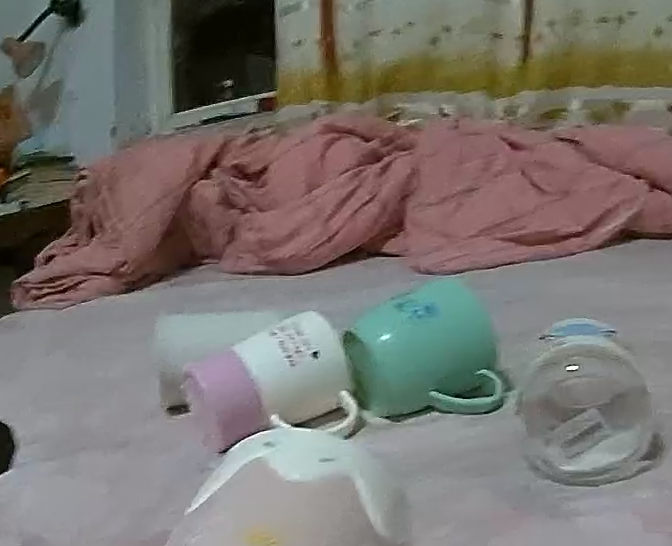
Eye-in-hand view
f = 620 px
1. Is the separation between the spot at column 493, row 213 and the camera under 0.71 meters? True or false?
false
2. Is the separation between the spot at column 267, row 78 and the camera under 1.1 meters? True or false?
false
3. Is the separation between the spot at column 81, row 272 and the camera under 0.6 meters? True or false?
false
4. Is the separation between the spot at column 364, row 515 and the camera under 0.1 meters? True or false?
false
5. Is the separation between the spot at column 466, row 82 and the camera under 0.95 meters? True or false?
false
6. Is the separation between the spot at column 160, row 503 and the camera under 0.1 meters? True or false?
false
